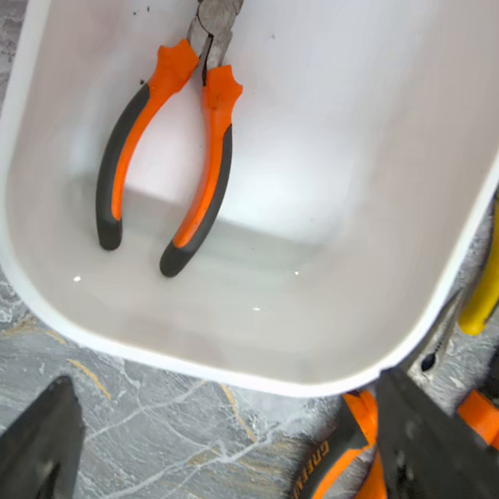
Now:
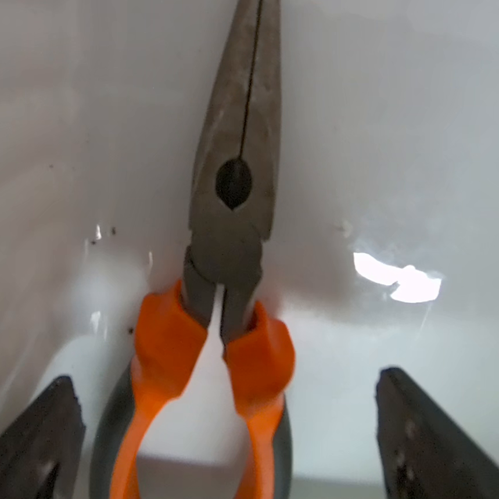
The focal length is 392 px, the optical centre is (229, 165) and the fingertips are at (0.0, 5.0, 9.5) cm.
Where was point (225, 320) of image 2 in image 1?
[208, 60]
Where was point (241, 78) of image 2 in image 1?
out of view
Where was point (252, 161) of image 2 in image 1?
out of view
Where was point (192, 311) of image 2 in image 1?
[192, 46]
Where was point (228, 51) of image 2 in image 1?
out of view
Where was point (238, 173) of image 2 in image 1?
out of view
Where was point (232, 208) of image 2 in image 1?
out of view
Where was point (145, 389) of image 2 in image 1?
[160, 83]
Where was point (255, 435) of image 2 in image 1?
[214, 130]
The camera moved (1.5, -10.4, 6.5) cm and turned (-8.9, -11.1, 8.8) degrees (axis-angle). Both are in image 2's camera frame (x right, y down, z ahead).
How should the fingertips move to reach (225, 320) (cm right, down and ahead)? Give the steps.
Same point in image 1: (208, 60)
Lens distortion: small
Corrected for the turn = (208, 60) rotated by (8.9, 11.1, -8.8) degrees = (263, -10)
Parallax in y = -10 − 320 = -330 px
Pixels from centre = -10 − 165 = -175 px
Depth = (focal length × move down − pixels from centre × move ahead) / parallax = (392 × (-10.4) − (-175) × 6.5) / (-330) = (-4076.8 − (-1137.5)) / (-330) = -2939.3 / (-330) = 8.9 cm
Right of the camera ≈ -0.1 cm
Down from the camera ≈ 3.3 cm
Offset = (right, down, depth) − fingertips = (-0.1, 3.3, 8.9) − (0.0, 5.0, 9.5) = (-0.1, -1.7, -0.6) cm
Would the fingertips close on that exact spot? no
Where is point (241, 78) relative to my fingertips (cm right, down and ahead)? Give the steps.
Same point in image 1: out of view, so can't triangulate
Estimated depth ≈ 7.7 cm
Right of the camera = (x − centre x) × depth / focal length = (241 − 229) × 7.7 / 392 = 0.2 cm
Down from the camera = (y − centre y) × depth / focal length = (78 − 165) × 7.7 / 392 = -1.7 cm
Offset = (right, down, depth) − fingertips = (0.2, -1.7, 7.7) − (0.0, 5.0, 9.5) = (0.2, -6.7, -1.8) cm
Would the fingertips close on that exact spot? no
